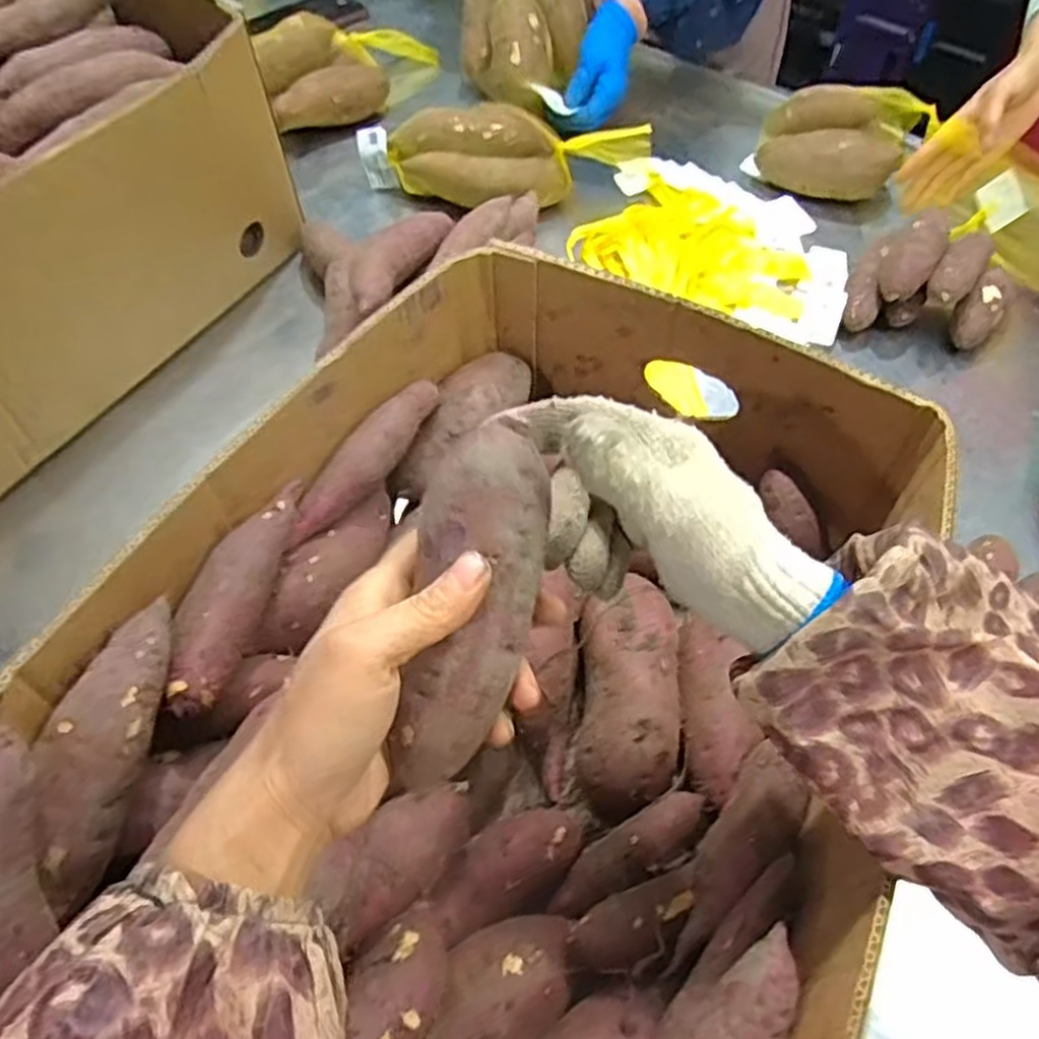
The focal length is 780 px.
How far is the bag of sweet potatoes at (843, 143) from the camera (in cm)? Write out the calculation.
Opposite edges: (767, 115), (935, 127)
Actual span ≈ 20.1 cm
Apparent span = √((935 − 767)² + (127 − 115)²) = 168 px
Depth = focal length × actual span / apparent span = 780 × 20.1 / 168 = 93.3 cm
